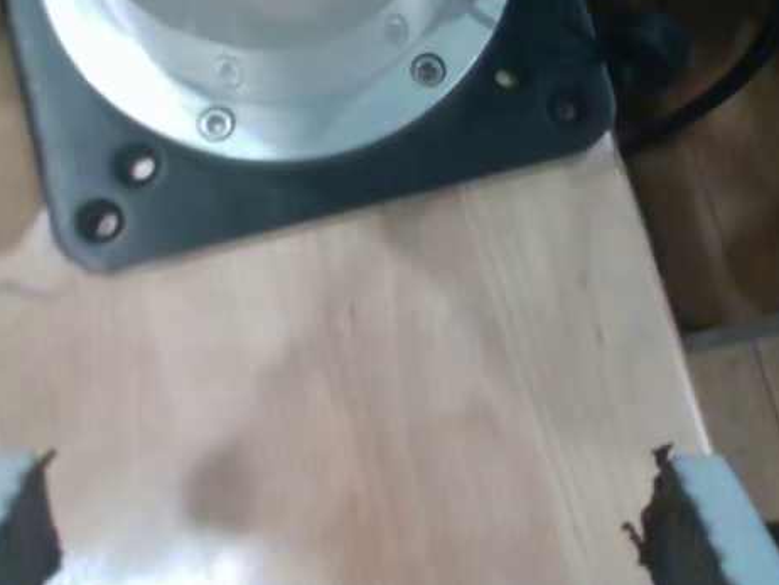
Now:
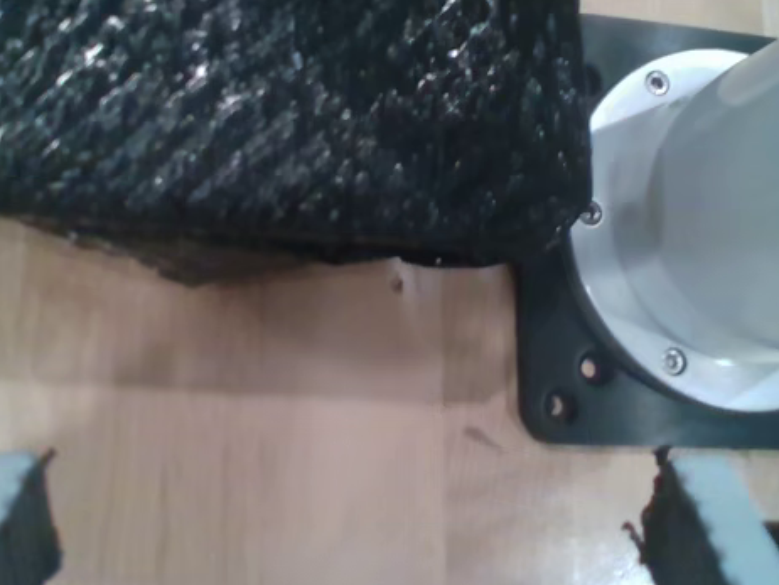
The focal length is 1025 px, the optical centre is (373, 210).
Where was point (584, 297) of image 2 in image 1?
[85, 83]
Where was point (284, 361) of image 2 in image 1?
out of view
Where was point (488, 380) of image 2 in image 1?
[14, 218]
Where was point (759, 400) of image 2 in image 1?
[347, 136]
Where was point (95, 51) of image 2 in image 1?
out of view
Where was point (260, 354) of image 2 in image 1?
out of view
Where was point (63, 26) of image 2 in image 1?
out of view
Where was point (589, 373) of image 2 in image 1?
[145, 173]
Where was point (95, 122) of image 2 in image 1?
out of view
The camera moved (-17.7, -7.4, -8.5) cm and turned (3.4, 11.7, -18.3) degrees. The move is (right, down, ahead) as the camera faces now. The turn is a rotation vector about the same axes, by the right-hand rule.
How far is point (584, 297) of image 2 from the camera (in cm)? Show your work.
Match in image 1: (85, 83)
Lens distortion: small
Without the rotation = (85, 83) rotated by (-3.4, -11.7, 18.3) degrees = (-100, 12)
Disparity in x = -100 - 584 = -684 px
Pixels from centre = -100 - 373 = -473 px
Depth = (focal length * move right - pixels from centre * move ahead) / disparity = (1025 * (-17.7) - (-473) * (-8.5)) / (-684) = (-18142.5 - 4020.5) / (-684) = -22163 / (-684) = 32.4 cm
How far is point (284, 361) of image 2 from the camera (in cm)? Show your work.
Match in image 1: out of view, so can't triangulate
Depth by eye: about 31.0 cm
